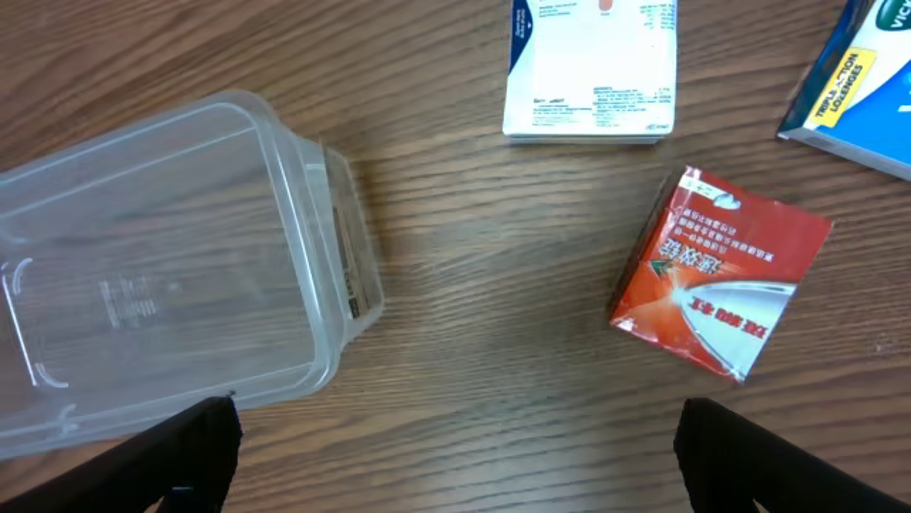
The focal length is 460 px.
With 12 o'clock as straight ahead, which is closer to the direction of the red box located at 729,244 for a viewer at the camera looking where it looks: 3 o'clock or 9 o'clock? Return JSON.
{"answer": "3 o'clock"}
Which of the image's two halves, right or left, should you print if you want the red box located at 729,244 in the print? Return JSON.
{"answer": "right"}
